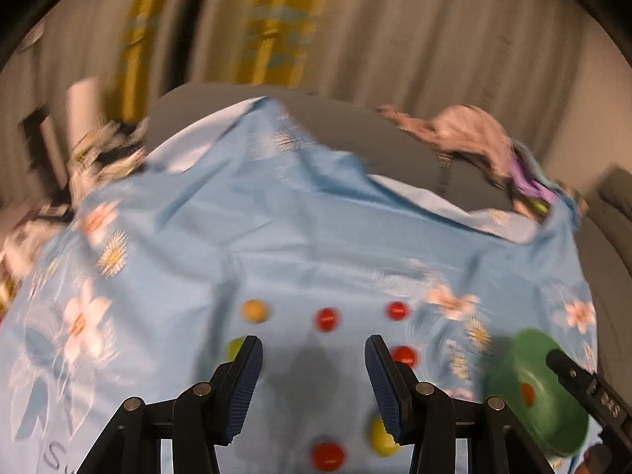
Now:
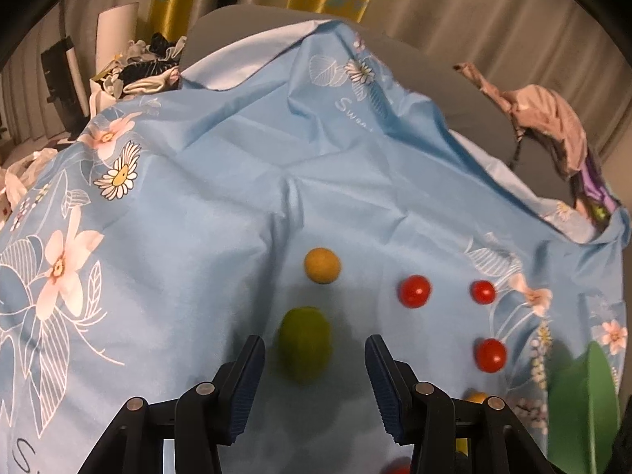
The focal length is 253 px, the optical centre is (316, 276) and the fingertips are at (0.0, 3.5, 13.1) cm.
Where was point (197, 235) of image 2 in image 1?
[172, 299]
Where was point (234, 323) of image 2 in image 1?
[199, 355]
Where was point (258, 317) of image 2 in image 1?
[213, 350]
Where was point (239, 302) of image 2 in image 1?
[200, 341]
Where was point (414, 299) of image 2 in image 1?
[326, 326]
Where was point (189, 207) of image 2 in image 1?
[165, 280]
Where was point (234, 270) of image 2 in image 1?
[196, 320]
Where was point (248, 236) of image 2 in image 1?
[203, 297]
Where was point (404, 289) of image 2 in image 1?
[317, 320]
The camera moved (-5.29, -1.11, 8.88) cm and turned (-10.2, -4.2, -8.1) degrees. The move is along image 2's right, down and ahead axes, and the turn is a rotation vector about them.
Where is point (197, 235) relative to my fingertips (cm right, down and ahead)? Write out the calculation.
Match in image 1: (172, 299)
Lens distortion: too large to triangulate
Estimated depth ≈ 15.7 cm
Right of the camera ≈ -8.1 cm
Down from the camera ≈ -2.8 cm
From the fingertips = (right, down, depth) - fingertips = (-8.1, -2.8, 15.7) - (0.0, 3.5, 13.1) = (-8.1, -6.3, 2.6) cm
Would closing now pinch that exact spot? no
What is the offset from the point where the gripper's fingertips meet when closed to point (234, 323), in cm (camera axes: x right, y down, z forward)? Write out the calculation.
Match in image 1: (199, 355)
Lens distortion: too large to triangulate
Estimated depth ≈ 12.5 cm
Right of the camera ≈ -4.2 cm
Down from the camera ≈ 2.5 cm
From the fingertips = (right, down, depth) - fingertips = (-4.2, 2.5, 12.5) - (0.0, 3.5, 13.1) = (-4.2, -1.0, -0.6) cm
Would closing now pinch that exact spot? maybe
